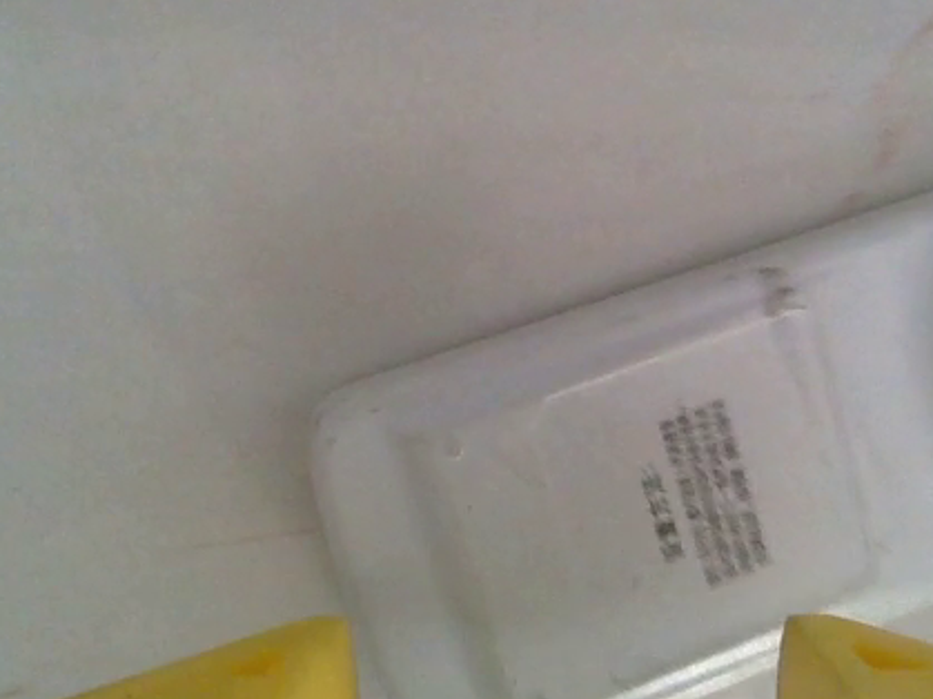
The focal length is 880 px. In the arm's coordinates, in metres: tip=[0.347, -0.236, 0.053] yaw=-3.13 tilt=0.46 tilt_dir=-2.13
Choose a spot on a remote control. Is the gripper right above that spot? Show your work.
Remote control: at (731, 515)
Where the gripper would land: (535, 608)
Offset right in the image ≈ 0.025 m
Offset up in the image ≈ 0.010 m
Image right, in the arm's axes = (cos(yaw), sin(yaw)) = (cos(-3.13), sin(-3.13)) = (-1.000, -0.012)
Image up, in the arm's axes = (-sin(yaw), cos(yaw)) = (0.012, -1.000)
Move = offset right × image right + offset up × image up = 0.025 × (-1.000, -0.012) + 0.010 × (0.012, -1.000) = (-0.025, -0.010) m
Goal = tip + move = (0.347, -0.236) + (-0.025, -0.010) = (0.322, -0.246) m
Length of the move = √((-0.025)² + (-0.010)²) = 0.027 m
Lined up (within 0.02 m)? 0.027 ≥ 0.02, so no
